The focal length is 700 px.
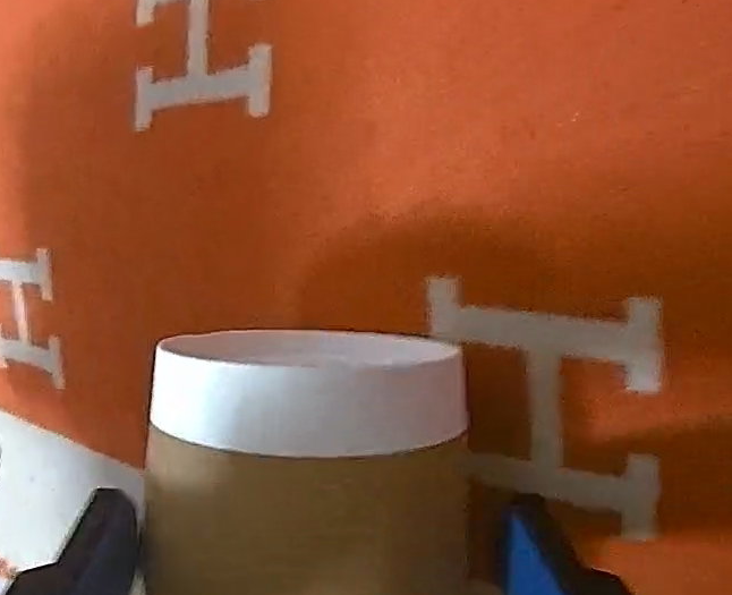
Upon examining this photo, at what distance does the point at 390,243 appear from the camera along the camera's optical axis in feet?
0.62

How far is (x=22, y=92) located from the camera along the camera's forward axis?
275 millimetres

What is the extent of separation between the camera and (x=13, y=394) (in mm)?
304

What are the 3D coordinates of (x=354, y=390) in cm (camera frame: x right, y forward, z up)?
(-0.2, 11.2, -1.5)

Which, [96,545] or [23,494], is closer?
[96,545]

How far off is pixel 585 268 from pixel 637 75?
48mm

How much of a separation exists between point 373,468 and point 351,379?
0.60 inches

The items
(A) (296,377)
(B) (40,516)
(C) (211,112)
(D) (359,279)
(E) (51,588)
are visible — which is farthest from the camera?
(B) (40,516)

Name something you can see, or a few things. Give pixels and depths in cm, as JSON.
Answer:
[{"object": "brown paper cup", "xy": [301, 580], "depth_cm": 10.8}]

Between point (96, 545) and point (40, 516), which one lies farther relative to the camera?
point (40, 516)

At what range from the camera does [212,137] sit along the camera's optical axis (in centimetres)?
21.9

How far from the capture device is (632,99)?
0.15 metres

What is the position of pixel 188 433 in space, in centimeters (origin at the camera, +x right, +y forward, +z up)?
(-3.0, 11.4, -2.3)

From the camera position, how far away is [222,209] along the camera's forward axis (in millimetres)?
220

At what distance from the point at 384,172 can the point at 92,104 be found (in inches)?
5.25

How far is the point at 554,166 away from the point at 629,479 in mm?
79

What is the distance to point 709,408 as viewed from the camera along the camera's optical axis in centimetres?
15.0

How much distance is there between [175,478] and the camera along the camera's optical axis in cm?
11.5
